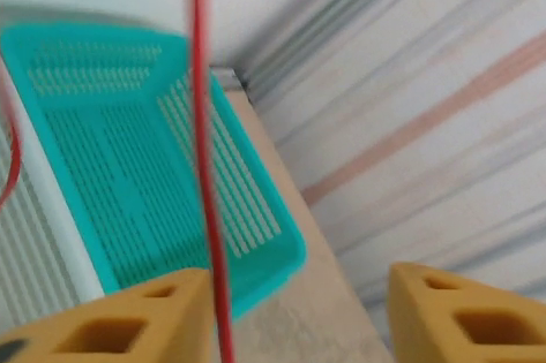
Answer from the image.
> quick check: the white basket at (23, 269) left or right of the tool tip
Left.
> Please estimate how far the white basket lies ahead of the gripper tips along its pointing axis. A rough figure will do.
Approx. 211 mm.
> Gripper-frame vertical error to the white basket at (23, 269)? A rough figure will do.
Down by 206 mm.
